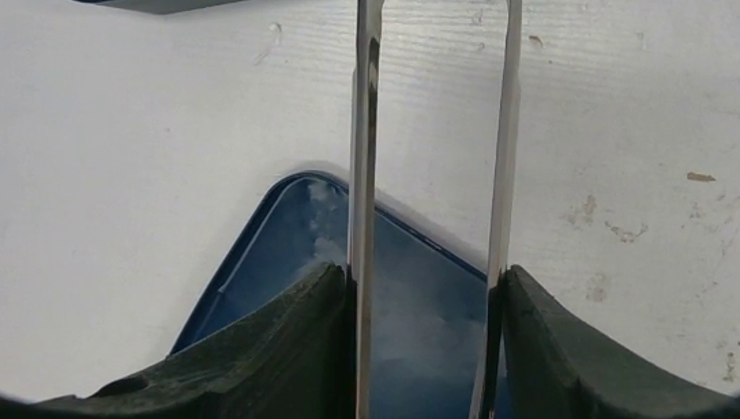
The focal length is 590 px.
Please report the distance between the lens and point (244, 414). Reply in plain English.
Estimated at 75 mm.
Is point (559, 410) nearer to the camera than point (157, 218), or the other way round? Reply in plain English.
Looks like point (559, 410).
What's the as-the-crow-flies distance from point (725, 7) to point (157, 218)? Reply in plain English.
Best guess: 282 mm.
Estimate how far from the lens point (589, 367) is. Reply in plain English.
Its depth is about 79 mm.
the depth at point (635, 283)? Reply in plain English.
The depth is 266 mm.
Based on this photo, what's the distance between point (635, 283) and point (244, 414)? Reply in plain English.
They're about 238 mm apart.
